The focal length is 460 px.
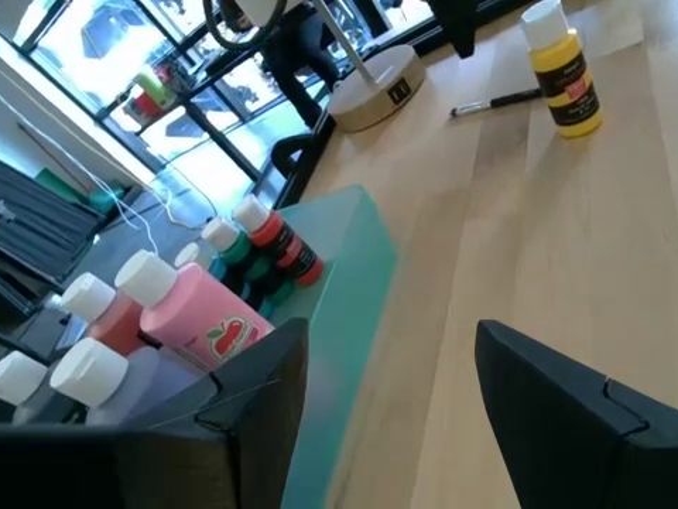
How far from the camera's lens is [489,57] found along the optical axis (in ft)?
1.721

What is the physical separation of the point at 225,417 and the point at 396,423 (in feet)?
0.806

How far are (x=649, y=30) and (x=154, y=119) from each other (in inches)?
101.33

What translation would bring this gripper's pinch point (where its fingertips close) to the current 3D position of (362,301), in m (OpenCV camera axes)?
(0.005, 0.015, 0.230)

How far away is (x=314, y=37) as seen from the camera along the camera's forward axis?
2.516 metres

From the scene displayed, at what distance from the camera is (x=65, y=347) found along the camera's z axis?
287.3cm

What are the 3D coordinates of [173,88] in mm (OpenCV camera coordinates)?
(-848, -849, 2354)

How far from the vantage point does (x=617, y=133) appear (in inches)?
12.97

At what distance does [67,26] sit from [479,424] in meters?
4.694

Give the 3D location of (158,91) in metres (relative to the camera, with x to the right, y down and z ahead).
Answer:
(-0.924, -0.838, 2.365)

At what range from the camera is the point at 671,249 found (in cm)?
24.9

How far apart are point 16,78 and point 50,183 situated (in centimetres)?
90.3

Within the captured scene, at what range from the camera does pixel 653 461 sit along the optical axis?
0.052m

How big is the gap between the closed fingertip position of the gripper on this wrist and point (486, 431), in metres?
0.172

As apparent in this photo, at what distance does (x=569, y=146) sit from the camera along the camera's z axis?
1.153 feet

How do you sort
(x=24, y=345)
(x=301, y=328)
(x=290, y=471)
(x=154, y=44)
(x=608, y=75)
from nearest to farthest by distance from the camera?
(x=301, y=328) < (x=290, y=471) < (x=608, y=75) < (x=24, y=345) < (x=154, y=44)

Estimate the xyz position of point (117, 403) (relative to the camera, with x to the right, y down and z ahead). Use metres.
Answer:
(-0.106, 0.071, 0.219)

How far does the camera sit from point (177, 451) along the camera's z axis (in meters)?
0.044

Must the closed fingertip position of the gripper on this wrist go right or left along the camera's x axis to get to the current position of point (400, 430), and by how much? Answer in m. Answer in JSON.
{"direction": "right", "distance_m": 0.026}

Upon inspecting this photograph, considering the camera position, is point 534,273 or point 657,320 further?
point 534,273

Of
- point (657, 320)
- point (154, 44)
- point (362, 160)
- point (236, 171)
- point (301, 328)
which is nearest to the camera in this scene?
point (301, 328)

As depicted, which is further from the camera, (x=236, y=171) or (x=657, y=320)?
(x=236, y=171)

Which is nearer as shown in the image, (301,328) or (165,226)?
(301,328)

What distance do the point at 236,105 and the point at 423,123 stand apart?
363.9 cm

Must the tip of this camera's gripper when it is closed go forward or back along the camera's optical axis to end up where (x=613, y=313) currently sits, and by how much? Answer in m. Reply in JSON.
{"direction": "forward", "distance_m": 0.137}

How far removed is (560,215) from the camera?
1.026 ft
